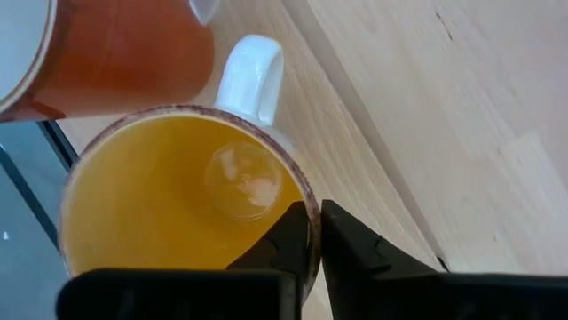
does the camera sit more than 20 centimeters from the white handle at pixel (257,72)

No

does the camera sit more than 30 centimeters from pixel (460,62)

No

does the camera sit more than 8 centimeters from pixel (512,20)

Yes

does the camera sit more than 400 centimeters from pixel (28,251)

No

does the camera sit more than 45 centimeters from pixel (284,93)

No

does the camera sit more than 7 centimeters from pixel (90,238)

Yes

